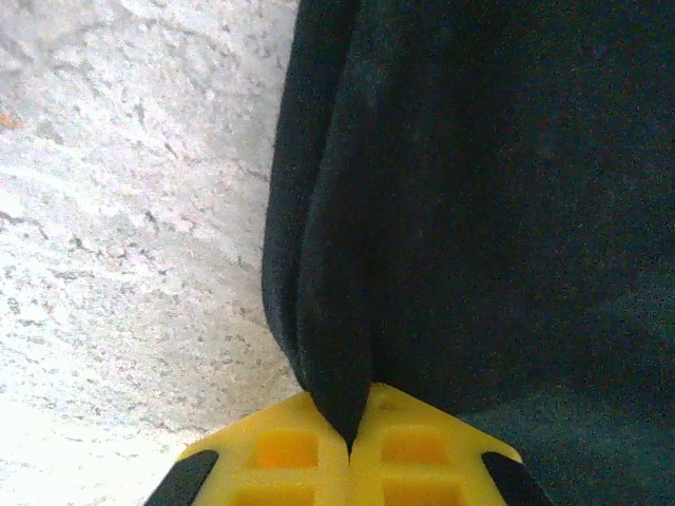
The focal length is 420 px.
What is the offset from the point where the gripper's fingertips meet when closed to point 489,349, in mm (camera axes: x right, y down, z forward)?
(34, -12, 5)

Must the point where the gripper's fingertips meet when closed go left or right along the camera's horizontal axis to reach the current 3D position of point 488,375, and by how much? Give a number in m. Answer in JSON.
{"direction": "right", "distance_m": 0.034}

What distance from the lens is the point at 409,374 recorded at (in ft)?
0.313

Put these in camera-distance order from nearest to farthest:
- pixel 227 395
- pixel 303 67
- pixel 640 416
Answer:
pixel 303 67 → pixel 227 395 → pixel 640 416

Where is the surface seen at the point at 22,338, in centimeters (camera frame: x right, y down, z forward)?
(-6.2, 1.6, 7.9)

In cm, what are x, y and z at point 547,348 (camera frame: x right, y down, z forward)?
(5.0, 2.3, 10.1)

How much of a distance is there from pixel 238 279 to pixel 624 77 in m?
0.085

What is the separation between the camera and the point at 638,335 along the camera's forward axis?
0.104 meters

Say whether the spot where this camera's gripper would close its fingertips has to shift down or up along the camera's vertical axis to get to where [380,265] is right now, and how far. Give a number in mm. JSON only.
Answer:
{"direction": "up", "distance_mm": 33}

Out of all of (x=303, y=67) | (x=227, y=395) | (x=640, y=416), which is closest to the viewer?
(x=303, y=67)

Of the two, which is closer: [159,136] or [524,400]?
[159,136]

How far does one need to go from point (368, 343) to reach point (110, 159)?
5.8cm

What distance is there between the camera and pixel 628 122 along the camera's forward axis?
84mm

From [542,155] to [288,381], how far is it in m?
0.072

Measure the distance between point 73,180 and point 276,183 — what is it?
0.034m

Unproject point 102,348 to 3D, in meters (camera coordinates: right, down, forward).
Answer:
(-0.048, 0.019, 0.082)

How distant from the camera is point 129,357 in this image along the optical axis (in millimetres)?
84

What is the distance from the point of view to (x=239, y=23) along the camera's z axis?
0.213 ft

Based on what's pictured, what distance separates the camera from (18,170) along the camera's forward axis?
0.068 meters

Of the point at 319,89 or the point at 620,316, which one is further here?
the point at 620,316

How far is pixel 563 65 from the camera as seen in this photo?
78 mm

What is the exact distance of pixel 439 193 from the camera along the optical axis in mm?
83

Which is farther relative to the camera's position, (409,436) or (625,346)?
(625,346)

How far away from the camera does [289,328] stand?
8.0 centimetres

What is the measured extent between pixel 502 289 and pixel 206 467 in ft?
0.227

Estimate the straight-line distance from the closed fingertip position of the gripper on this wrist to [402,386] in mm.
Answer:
14
